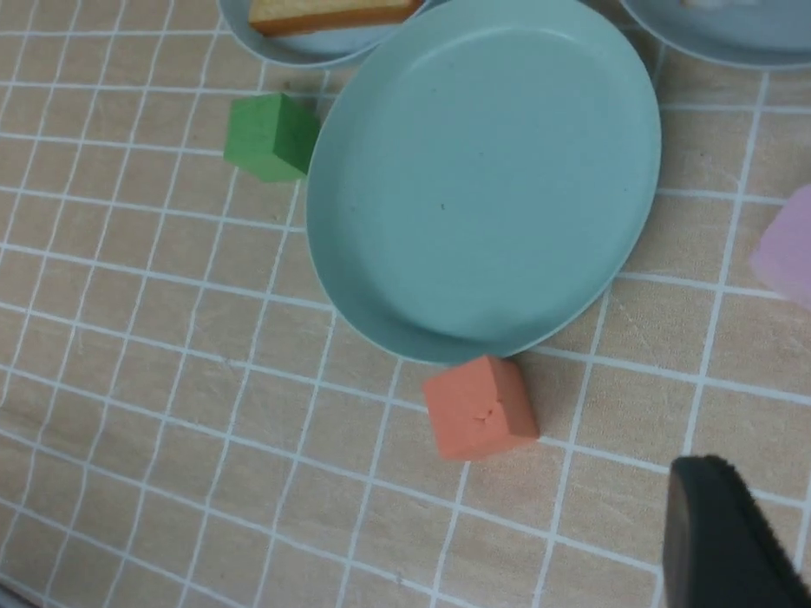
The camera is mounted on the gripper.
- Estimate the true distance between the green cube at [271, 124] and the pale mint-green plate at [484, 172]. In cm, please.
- 12.3 cm.
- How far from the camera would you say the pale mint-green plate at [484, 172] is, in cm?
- 39.9 cm.
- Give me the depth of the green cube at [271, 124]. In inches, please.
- 16.9 in.
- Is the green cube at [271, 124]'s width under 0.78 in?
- No.
